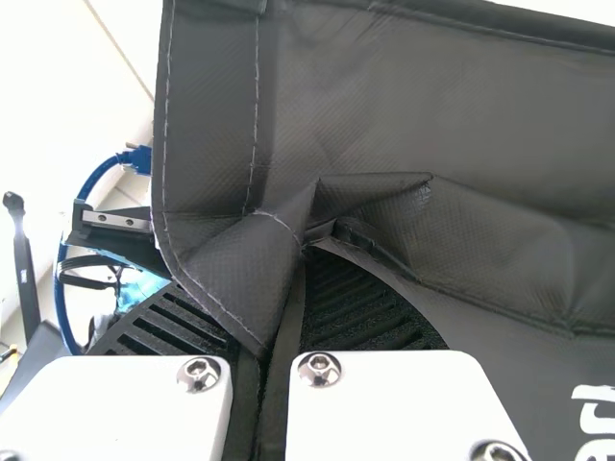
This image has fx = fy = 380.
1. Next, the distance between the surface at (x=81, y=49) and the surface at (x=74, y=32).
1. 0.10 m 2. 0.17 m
1
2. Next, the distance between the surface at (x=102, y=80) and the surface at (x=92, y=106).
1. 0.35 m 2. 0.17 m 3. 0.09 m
2
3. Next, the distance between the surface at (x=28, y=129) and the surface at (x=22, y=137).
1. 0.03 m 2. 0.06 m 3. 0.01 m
2
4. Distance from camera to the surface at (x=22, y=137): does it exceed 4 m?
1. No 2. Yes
1
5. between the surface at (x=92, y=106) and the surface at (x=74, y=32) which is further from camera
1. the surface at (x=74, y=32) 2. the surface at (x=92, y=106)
2
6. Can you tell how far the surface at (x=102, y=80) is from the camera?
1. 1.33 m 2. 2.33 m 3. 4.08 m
2
